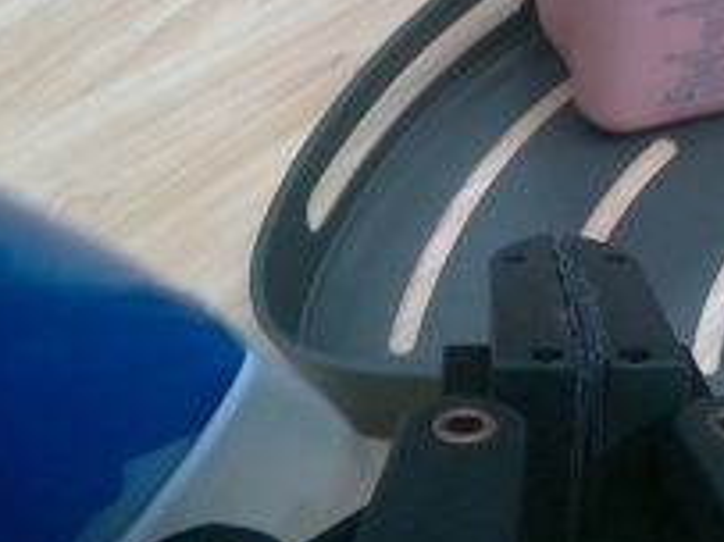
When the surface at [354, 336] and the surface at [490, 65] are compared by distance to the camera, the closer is the surface at [354, 336].
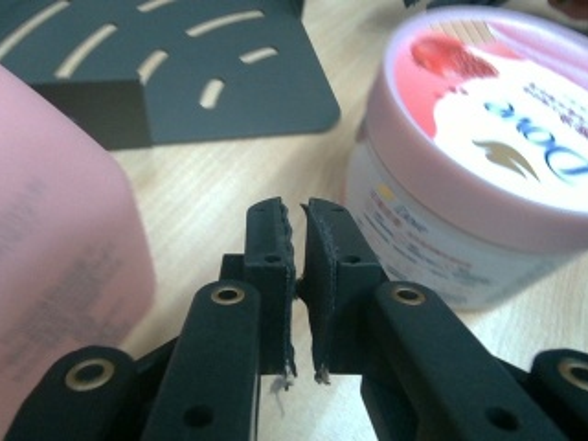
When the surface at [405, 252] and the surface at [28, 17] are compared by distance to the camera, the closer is the surface at [405, 252].
